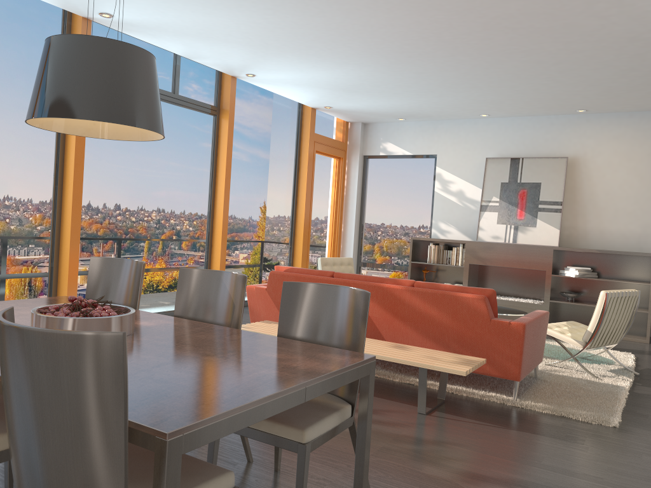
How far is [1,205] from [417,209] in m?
6.46

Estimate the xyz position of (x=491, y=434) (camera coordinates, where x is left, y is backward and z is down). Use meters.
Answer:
(-1.05, -3.57, 1.24)

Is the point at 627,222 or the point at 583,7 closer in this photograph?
the point at 583,7

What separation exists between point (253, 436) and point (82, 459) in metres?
0.98

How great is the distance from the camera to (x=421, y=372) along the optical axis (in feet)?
12.6

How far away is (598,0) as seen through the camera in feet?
14.5

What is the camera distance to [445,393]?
4409mm

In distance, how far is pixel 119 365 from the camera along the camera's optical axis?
1.34 m

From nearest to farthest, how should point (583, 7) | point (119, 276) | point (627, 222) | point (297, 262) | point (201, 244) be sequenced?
point (119, 276) < point (583, 7) < point (201, 244) < point (627, 222) < point (297, 262)

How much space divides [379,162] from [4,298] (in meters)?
6.58

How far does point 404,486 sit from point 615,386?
2.96 metres

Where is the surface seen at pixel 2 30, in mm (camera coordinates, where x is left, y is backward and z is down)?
(2911, -5076, -1876)

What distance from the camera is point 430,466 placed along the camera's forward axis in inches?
119

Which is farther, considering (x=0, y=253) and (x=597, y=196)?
(x=597, y=196)

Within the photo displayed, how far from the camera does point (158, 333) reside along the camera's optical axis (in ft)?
8.43

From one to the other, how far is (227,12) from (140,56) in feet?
10.2

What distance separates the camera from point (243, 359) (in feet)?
7.17

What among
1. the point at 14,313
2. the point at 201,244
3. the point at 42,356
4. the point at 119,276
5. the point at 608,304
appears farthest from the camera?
the point at 201,244

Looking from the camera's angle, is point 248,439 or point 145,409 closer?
point 145,409

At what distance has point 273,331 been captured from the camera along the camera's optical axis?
4.66m

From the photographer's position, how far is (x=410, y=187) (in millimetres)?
9818

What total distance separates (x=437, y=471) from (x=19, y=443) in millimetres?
2172

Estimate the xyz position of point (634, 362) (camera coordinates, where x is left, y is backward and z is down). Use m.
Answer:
(-3.31, -6.03, 1.32)
